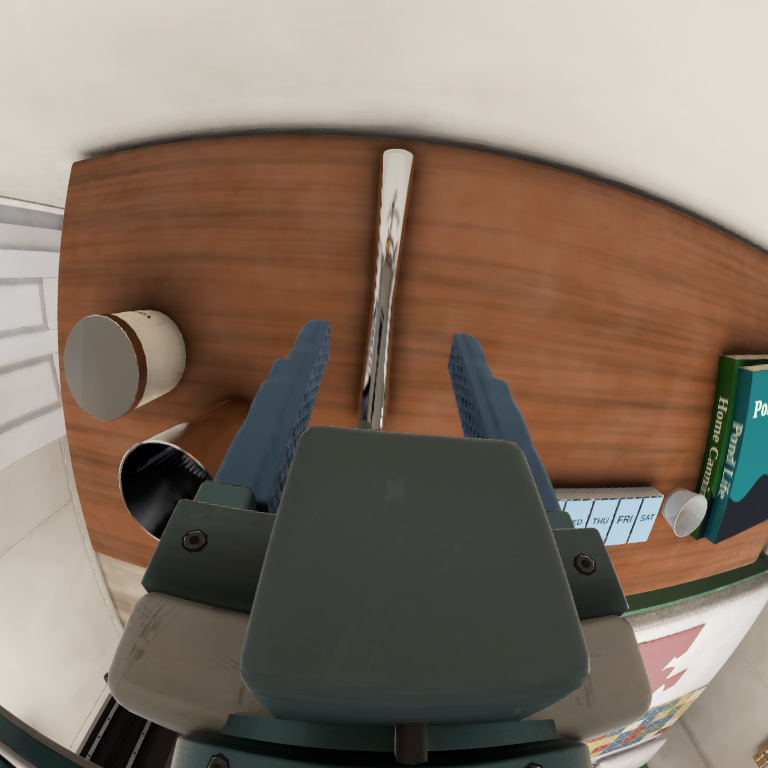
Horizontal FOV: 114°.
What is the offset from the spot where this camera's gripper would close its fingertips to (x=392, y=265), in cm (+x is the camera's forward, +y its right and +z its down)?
(10.9, 0.3, -7.0)

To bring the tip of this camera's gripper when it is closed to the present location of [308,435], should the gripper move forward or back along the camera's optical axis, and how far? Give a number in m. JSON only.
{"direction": "back", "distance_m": 0.119}

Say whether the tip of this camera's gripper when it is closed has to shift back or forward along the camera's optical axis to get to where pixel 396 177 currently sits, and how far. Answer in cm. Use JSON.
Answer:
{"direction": "forward", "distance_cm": 9.0}

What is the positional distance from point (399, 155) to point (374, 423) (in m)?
0.208

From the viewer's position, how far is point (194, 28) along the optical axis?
12.7 cm

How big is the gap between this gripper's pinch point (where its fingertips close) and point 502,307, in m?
0.174

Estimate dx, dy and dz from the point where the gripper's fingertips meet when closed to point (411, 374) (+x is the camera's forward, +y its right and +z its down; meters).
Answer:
(0.149, 0.020, 0.010)

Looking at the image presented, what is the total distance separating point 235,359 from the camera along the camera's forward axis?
31.3 cm

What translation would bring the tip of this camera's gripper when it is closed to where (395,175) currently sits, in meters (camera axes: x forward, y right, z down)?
(0.089, 0.006, -0.137)

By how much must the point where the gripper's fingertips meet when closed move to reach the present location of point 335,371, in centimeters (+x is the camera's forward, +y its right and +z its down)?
(14.8, -4.3, 0.7)

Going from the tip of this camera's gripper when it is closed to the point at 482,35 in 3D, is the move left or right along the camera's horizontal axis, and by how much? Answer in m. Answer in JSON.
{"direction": "right", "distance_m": 0.048}

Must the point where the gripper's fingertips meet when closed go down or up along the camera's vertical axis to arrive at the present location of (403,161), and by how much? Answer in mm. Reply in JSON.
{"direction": "up", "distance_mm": 148}

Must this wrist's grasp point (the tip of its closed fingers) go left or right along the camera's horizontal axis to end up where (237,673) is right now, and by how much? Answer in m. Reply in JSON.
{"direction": "left", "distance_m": 0.022}

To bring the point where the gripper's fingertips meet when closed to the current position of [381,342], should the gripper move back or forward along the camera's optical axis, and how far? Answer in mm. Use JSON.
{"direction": "forward", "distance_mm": 121}

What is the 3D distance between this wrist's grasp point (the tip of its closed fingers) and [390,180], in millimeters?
161

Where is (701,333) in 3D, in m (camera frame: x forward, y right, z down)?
(0.310, 0.337, -0.054)

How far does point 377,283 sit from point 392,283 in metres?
0.011

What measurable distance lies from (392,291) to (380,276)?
0.048ft

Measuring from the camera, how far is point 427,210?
0.288 m

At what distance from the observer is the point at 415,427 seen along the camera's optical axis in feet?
1.074
